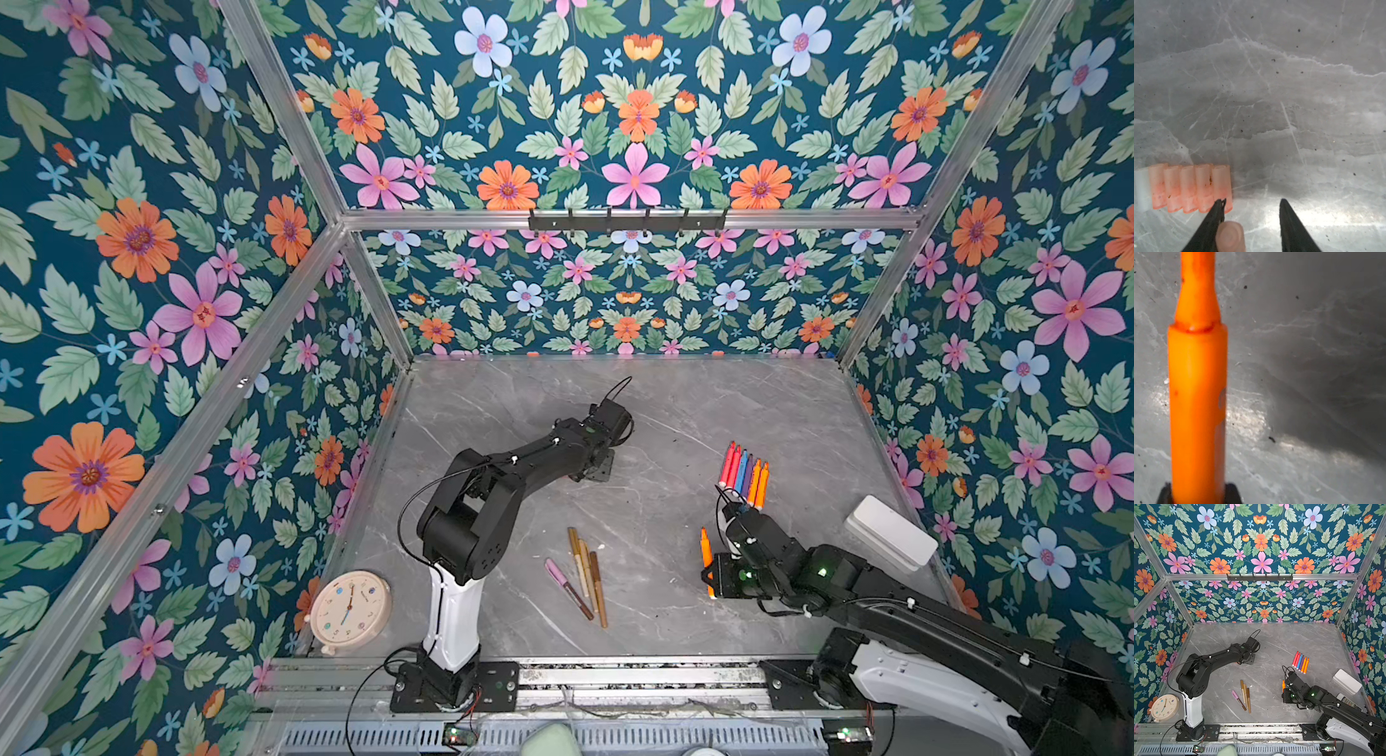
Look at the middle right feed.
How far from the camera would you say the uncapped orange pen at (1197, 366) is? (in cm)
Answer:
5.8cm
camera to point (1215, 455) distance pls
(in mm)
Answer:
66mm
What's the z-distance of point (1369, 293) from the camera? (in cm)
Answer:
13.6cm
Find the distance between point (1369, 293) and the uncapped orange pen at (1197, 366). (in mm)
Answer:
104mm
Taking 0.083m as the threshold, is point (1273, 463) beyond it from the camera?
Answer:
yes
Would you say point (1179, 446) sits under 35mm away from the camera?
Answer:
no
